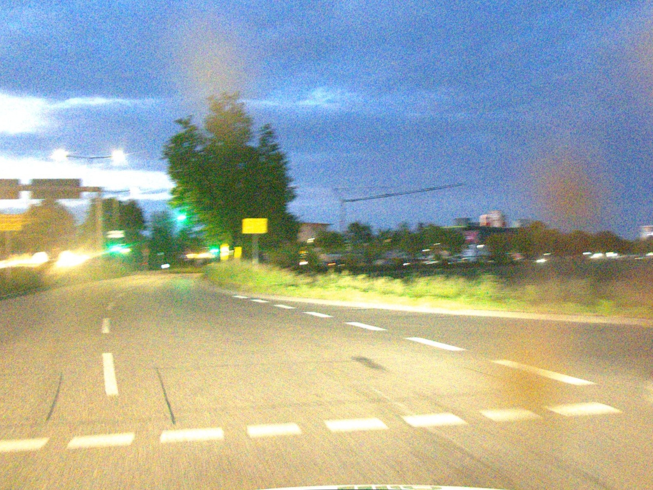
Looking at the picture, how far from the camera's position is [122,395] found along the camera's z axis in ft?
24.0

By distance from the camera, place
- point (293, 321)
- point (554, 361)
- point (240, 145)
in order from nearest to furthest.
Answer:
point (554, 361)
point (293, 321)
point (240, 145)

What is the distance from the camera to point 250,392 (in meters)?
7.32

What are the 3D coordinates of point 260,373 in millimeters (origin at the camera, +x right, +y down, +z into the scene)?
(-837, 1540, 8371)

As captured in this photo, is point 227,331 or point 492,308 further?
point 492,308

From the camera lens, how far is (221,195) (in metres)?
39.3

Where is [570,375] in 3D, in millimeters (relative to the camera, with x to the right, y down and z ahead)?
(2877, 1465, 7663)

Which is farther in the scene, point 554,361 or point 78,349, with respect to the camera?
point 78,349

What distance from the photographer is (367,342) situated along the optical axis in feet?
35.8

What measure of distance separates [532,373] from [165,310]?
42.1 ft

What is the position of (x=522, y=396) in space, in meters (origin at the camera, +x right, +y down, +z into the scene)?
(1.98, 1.46, 6.59)

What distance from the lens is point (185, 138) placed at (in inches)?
1578

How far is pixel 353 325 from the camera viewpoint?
13.6m

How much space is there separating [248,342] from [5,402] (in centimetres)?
458

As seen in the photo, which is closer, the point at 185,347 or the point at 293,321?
the point at 185,347

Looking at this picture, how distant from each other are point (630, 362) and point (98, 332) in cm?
978

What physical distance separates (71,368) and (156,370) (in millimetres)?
1260

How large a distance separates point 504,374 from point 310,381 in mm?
2325

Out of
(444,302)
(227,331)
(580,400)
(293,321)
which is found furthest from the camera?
(444,302)

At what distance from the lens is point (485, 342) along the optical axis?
10.6 meters

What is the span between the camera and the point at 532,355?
361 inches

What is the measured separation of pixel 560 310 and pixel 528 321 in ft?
3.81

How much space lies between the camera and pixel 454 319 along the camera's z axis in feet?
47.4
